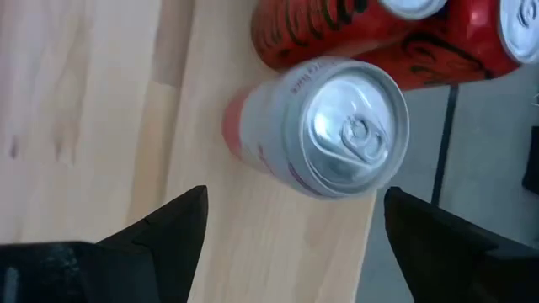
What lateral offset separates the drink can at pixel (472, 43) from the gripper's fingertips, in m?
Close to 0.096 m to the right.
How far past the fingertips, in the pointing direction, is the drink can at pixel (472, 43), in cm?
The drink can at pixel (472, 43): 6.0 cm.
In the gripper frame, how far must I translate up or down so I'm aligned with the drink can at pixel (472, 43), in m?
You'd move 0.060 m up.
